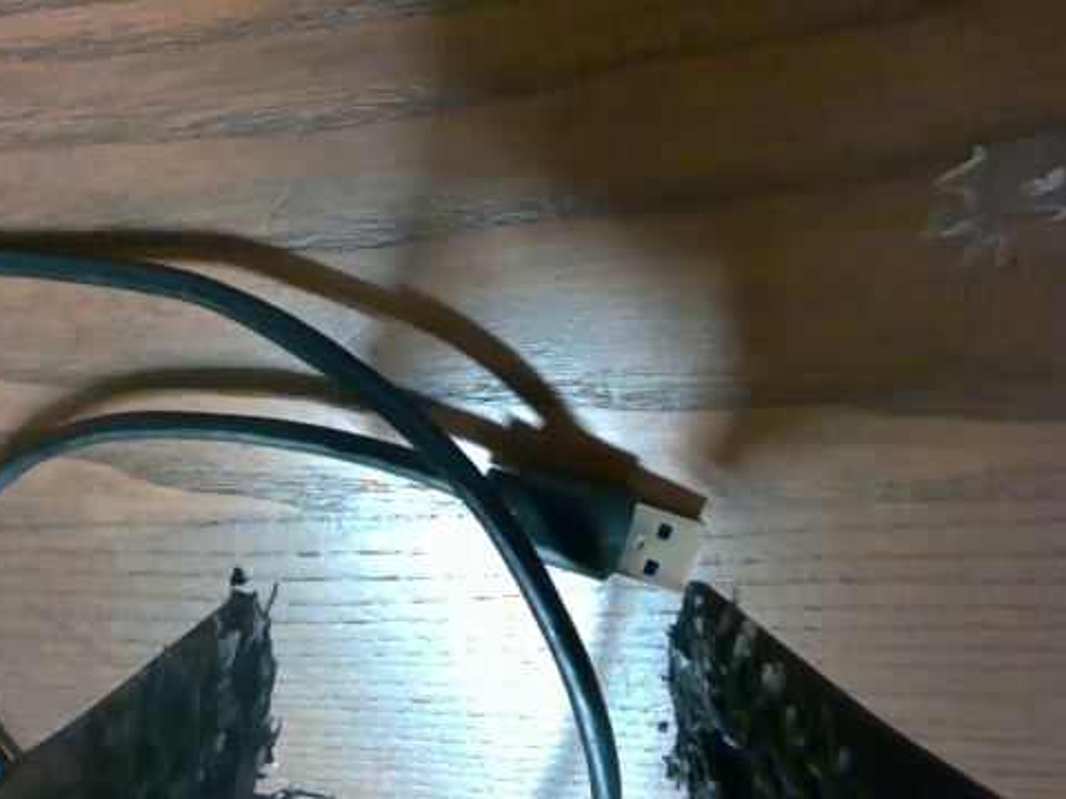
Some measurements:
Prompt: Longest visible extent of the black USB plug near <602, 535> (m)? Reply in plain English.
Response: Tip to tip, the black USB plug near <602, 535> measures about 0.032 metres.

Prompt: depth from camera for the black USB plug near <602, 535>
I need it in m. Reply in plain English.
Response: From the lens, the black USB plug near <602, 535> is about 0.113 metres away.

